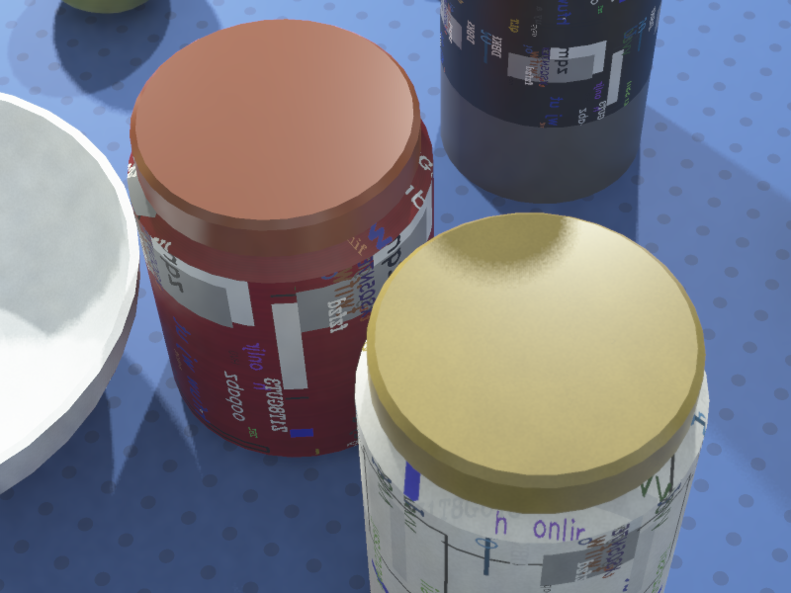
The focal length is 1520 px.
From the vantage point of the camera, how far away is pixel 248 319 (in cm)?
42.6

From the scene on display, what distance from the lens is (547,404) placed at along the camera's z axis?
1.073 ft

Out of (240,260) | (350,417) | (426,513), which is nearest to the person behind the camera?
(426,513)

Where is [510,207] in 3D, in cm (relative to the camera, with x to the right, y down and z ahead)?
(4.2, -3.3, 55.3)

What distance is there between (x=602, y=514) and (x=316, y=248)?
0.12 metres

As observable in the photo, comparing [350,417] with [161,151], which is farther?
[350,417]

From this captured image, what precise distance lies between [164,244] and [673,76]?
25.4 centimetres

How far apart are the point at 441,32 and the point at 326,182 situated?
0.469ft

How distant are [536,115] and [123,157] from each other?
0.527 ft

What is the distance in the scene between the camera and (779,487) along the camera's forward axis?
0.48m

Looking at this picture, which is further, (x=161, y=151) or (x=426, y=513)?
(x=161, y=151)

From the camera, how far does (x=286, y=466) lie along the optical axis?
488mm

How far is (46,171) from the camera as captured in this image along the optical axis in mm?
522

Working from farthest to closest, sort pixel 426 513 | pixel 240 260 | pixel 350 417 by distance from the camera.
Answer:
pixel 350 417
pixel 240 260
pixel 426 513

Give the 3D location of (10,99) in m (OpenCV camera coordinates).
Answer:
(-0.130, -0.067, 0.513)

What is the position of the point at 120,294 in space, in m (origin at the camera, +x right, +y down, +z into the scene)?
(-0.089, -0.001, 0.491)

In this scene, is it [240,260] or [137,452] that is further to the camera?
[137,452]

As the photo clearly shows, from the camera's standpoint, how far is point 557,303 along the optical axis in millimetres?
343

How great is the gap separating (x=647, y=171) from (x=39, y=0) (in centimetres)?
26.0

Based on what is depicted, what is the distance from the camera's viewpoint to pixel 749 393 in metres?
0.50

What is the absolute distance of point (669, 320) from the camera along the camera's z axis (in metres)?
0.34

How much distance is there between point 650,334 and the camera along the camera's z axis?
0.34m
